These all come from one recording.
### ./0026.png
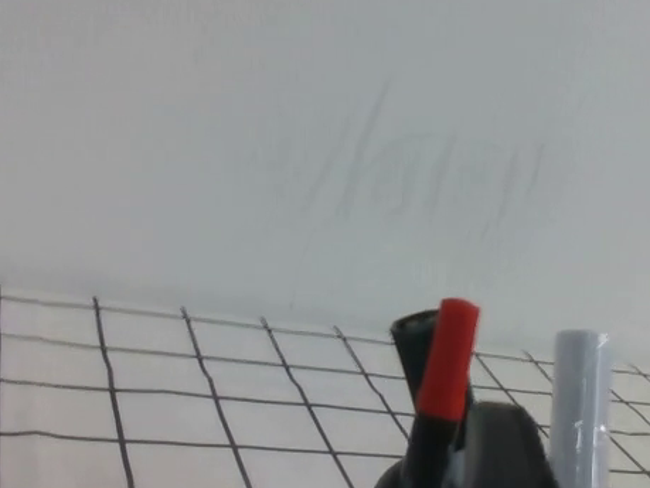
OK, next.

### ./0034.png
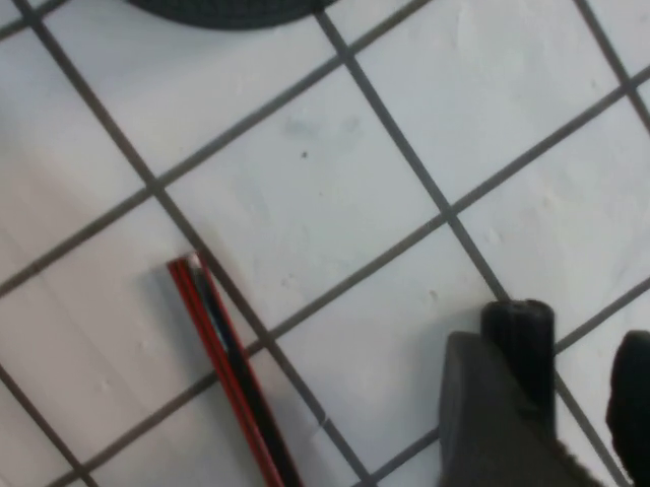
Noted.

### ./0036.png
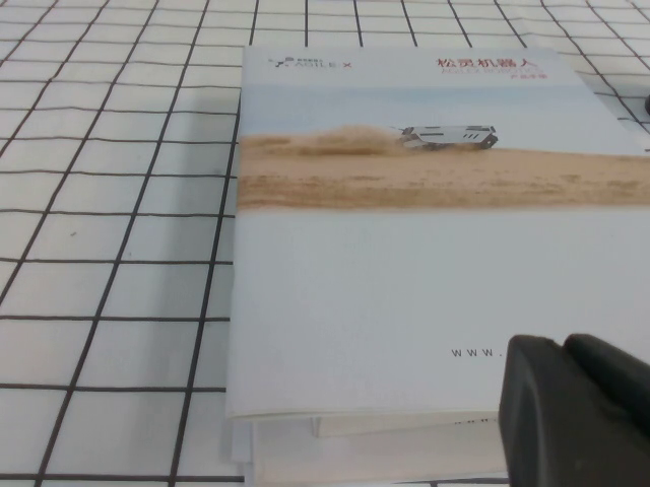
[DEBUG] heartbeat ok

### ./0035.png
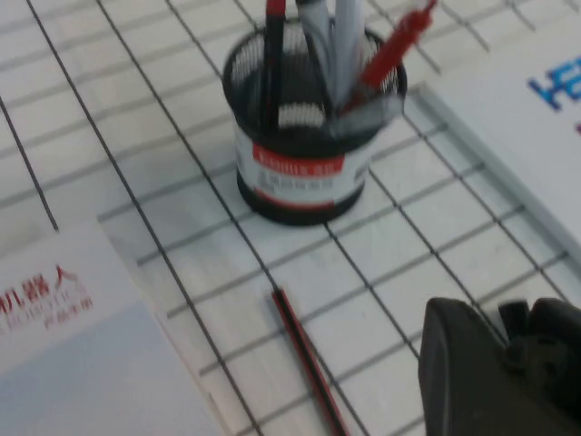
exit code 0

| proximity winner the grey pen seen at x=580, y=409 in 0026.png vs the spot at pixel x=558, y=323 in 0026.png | the grey pen seen at x=580, y=409 in 0026.png |
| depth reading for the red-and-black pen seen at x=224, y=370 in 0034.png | 5.1 inches |
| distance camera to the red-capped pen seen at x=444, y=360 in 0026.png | 7.2 inches |
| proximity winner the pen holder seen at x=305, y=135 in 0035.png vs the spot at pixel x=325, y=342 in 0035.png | the pen holder seen at x=305, y=135 in 0035.png |
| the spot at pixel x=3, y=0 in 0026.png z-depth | 16.0 inches |
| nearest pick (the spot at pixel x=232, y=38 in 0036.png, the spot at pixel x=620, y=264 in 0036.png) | the spot at pixel x=620, y=264 in 0036.png |
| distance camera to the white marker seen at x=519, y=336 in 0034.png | 5.0 inches |
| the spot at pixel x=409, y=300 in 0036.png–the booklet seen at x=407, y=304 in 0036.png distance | 0.1 inches |
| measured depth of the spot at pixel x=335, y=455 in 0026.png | 15.7 inches |
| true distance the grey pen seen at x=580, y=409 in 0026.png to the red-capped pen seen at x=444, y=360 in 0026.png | 1.9 inches |
